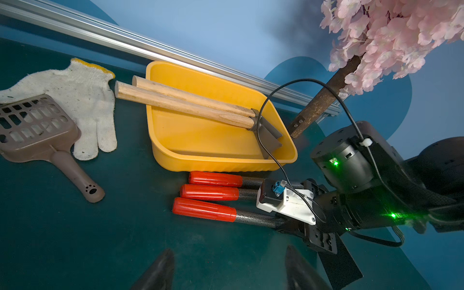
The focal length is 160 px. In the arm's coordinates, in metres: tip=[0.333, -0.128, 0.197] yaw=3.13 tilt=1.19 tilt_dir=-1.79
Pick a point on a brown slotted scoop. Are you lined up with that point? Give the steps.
Brown slotted scoop: pixel (39, 132)
Where the gripper would land if lowered vertically: (169, 275)
Gap right in the picture ≈ -0.209 m
Gap up in the picture ≈ 0.143 m
Picture right, in the arm's axes = (cos(yaw), sin(yaw)) = (cos(3.13), sin(3.13)) = (-1.000, 0.012)
Picture up, in the arm's axes = (-sin(yaw), cos(yaw)) = (-0.012, -1.000)
Move = gap right × picture right + gap up × picture up = -0.209 × (-1.000, 0.012) + 0.143 × (-0.012, -1.000) = (0.207, -0.146) m
Target = tip + move = (0.333, -0.128) + (0.207, -0.146) = (0.540, -0.274) m
Distance to move = √(0.207² + (-0.146)²) = 0.253 m
Lined up (within 0.02 m)? 0.253 ≥ 0.02, so no
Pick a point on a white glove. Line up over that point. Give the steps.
White glove: pixel (76, 86)
Where the gripper would land if lowered vertically: (169, 275)
Gap right in the picture ≈ -0.224 m
Gap up in the picture ≈ 0.258 m
Picture right, in the arm's axes = (cos(yaw), sin(yaw)) = (cos(3.13), sin(3.13)) = (-1.000, 0.012)
Picture up, in the arm's axes = (-sin(yaw), cos(yaw)) = (-0.012, -1.000)
Move = gap right × picture right + gap up × picture up = -0.224 × (-1.000, 0.012) + 0.258 × (-0.012, -1.000) = (0.221, -0.261) m
Target = tip + move = (0.333, -0.128) + (0.221, -0.261) = (0.554, -0.389) m
Distance to move = √(0.221² + (-0.261)²) = 0.342 m
Lined up to begin with (within 0.02 m)? 0.342 ≥ 0.02, so no
